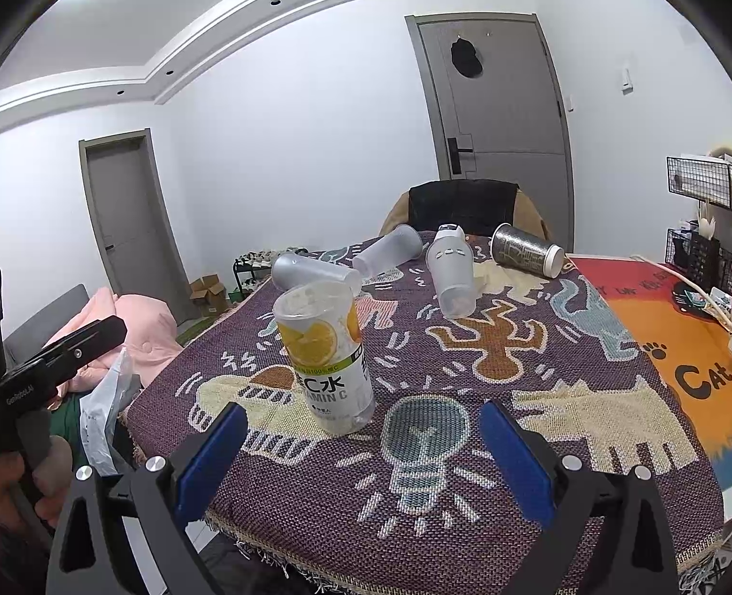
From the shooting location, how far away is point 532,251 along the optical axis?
47.3 cm

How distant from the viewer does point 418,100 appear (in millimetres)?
1536

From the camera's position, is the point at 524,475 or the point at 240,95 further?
the point at 240,95

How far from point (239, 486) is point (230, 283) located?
2.729m

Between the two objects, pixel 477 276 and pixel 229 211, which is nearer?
pixel 477 276

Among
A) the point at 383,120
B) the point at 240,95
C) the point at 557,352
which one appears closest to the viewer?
the point at 557,352

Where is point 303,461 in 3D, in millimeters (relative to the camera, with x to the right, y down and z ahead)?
(-55, 144, 227)

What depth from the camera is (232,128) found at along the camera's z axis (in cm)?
193.3

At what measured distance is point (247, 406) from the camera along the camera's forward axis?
300mm

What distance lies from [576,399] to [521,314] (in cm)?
18.3

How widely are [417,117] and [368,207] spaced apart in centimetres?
71.3

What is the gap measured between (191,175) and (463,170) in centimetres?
231.3

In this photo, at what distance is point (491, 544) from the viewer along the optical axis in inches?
5.07

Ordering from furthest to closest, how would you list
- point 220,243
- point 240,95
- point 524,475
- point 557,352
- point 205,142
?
point 220,243, point 205,142, point 240,95, point 557,352, point 524,475

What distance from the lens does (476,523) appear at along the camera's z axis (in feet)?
0.481

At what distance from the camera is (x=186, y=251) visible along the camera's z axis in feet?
8.491

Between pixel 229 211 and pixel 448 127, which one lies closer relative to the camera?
pixel 448 127

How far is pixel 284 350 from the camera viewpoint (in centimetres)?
40.9

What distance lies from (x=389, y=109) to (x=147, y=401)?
76.24 inches

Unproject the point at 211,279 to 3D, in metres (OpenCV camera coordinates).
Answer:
(-1.548, -0.199, 2.682)

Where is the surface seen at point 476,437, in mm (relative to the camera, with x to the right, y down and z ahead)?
(95, 118, 218)

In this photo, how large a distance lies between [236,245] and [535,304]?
251.9cm

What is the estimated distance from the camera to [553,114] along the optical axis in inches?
50.87
